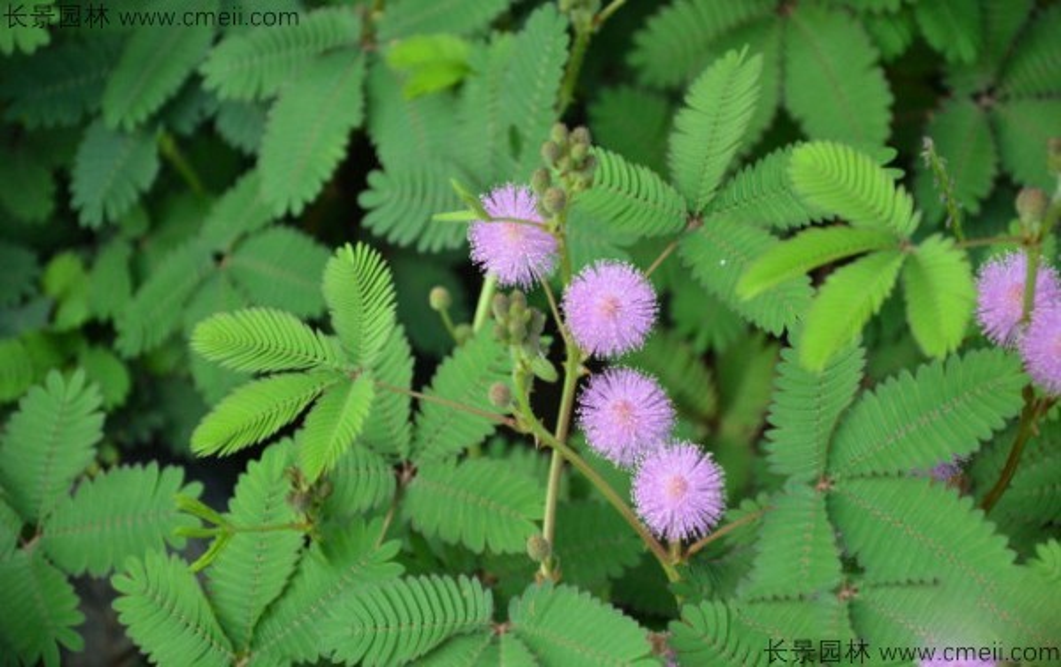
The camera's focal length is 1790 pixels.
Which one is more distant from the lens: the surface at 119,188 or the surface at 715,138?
the surface at 119,188

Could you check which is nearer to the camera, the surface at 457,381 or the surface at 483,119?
the surface at 457,381

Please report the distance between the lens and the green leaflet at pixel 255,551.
about 37.7 centimetres

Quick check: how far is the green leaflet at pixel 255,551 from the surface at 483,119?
about 13.4 centimetres

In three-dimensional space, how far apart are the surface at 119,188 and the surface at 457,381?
about 15.6 centimetres

